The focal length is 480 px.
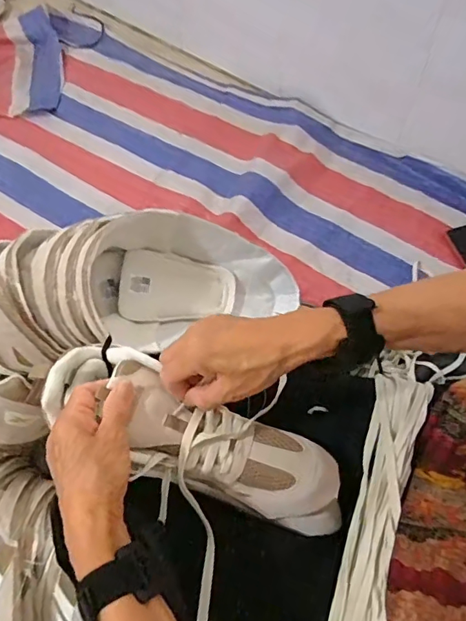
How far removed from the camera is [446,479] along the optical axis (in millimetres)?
378

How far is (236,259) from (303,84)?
0.653m

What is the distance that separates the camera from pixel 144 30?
1.243 metres

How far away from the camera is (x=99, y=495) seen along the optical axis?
1.067 feet

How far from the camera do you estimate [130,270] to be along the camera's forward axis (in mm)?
562

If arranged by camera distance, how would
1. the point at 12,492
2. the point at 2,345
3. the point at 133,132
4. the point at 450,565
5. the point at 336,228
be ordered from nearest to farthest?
the point at 450,565
the point at 2,345
the point at 12,492
the point at 336,228
the point at 133,132

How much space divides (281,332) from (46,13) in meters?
1.227

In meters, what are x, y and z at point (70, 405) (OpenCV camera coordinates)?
(-0.125, 0.073, 0.372)

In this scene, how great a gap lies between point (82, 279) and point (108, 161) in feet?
2.090

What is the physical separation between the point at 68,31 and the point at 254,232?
77.8 centimetres

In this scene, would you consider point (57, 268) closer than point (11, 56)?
Yes

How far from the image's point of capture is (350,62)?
952 mm

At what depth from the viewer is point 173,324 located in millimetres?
554

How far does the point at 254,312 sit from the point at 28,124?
31.20 inches

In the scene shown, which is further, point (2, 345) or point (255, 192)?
point (255, 192)

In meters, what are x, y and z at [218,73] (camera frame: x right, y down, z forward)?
(-0.034, -0.550, 1.123)

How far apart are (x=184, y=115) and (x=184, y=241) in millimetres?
626

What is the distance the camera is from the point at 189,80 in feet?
3.634

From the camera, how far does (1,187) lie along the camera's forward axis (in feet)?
3.302

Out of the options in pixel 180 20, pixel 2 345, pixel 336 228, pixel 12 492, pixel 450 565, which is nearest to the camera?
pixel 450 565

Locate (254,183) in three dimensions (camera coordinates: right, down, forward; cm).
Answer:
(4.2, -24.7, 93.9)

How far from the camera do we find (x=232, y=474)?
0.407 meters

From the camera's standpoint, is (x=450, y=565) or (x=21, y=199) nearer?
(x=450, y=565)
